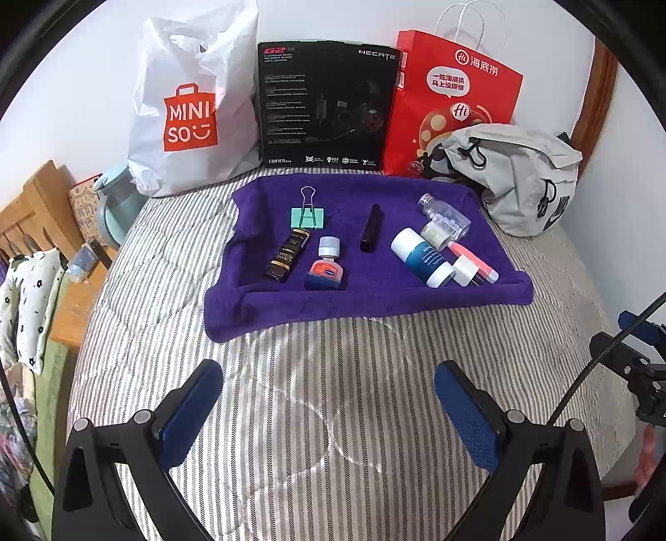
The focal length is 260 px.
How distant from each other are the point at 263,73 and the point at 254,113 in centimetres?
7.3

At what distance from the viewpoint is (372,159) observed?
0.409 meters

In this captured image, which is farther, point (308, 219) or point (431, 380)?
point (308, 219)

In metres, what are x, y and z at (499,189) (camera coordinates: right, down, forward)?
(0.265, -0.154, 0.311)

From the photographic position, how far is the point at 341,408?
208 millimetres

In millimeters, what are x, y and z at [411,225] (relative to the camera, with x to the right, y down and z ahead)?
(116, -89, 340)

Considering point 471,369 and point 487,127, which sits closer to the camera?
point 471,369

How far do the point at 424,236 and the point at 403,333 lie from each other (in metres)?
0.135

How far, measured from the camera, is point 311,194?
350 mm

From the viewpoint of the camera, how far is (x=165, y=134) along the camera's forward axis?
0.269m

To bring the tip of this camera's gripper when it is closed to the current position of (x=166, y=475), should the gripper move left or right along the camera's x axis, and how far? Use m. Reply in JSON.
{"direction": "left", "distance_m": 0.041}

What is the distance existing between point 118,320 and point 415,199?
454 millimetres

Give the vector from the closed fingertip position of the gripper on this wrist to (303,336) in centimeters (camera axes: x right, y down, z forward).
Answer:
(-2.5, 1.2, 11.6)

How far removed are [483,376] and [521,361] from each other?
0.222 feet

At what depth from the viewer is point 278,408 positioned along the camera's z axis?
8.07 inches

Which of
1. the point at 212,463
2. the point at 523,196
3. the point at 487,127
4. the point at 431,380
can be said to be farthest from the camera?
the point at 523,196

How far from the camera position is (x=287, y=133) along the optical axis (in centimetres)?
36.4

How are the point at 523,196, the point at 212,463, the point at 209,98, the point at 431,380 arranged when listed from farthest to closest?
1. the point at 523,196
2. the point at 209,98
3. the point at 431,380
4. the point at 212,463

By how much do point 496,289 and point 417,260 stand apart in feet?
0.328

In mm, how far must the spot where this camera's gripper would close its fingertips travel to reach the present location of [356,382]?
108

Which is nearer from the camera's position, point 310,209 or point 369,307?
point 369,307

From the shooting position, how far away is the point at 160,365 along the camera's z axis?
21.5 centimetres

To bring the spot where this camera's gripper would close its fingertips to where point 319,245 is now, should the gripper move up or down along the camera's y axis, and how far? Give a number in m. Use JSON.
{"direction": "up", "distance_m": 0.083}

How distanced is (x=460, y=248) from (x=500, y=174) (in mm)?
152

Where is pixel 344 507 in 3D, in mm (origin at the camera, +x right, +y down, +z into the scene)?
(13, 181, 154)

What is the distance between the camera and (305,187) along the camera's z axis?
346 millimetres

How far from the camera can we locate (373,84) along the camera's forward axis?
294 millimetres
